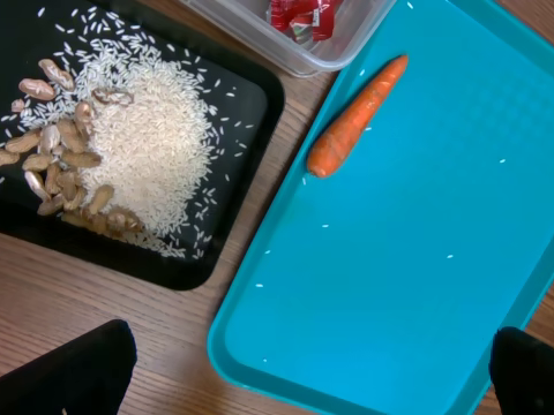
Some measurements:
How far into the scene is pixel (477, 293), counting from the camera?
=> That's 14.7 inches.
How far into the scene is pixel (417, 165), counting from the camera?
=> That's 13.3 inches.
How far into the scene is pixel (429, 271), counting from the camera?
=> That's 14.2 inches.
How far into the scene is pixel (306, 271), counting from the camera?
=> That's 13.7 inches.
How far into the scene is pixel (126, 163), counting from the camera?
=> That's 12.3 inches.
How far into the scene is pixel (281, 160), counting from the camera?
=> That's 13.0 inches.
